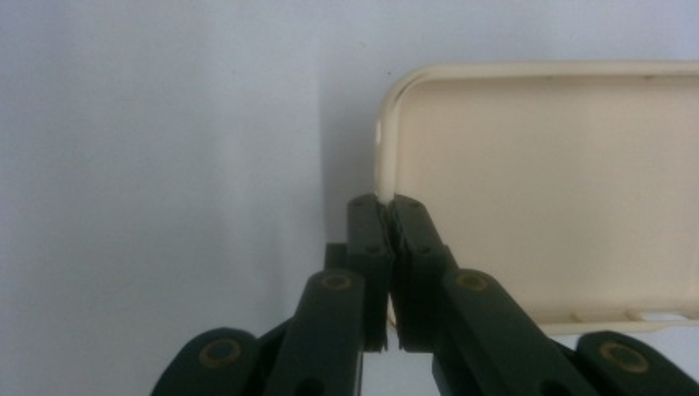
What's the straight distance from the spot at (370, 269) over to the case at (544, 190)?
(A) 0.03 meters
(B) 0.05 meters
(C) 0.11 meters
B

At what distance from the camera does the case at (544, 190) appear?
(A) 0.43 meters
(B) 0.93 meters
(C) 0.20 meters
(D) 0.09 meters
D

What distance separates the spot at (32, 108) from the camera?
(A) 0.03 meters
(B) 0.01 meters
(C) 0.11 meters
(D) 0.05 meters
C

How far does the spot at (147, 327) sit from the spot at (602, 141)?
(A) 0.15 meters
(B) 0.26 meters
(C) 0.47 meters
(D) 0.84 meters
A

